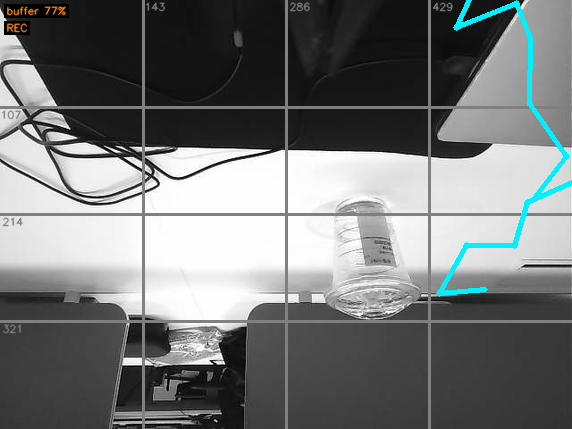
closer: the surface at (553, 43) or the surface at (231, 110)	The surface at (553, 43)
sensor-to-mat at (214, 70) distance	29 cm
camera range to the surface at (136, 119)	33 cm
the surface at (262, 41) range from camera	27 cm
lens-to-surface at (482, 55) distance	26 cm
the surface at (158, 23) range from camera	25 cm
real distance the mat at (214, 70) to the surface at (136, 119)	9 cm
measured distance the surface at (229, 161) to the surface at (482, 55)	22 cm
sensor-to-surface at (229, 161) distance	39 cm
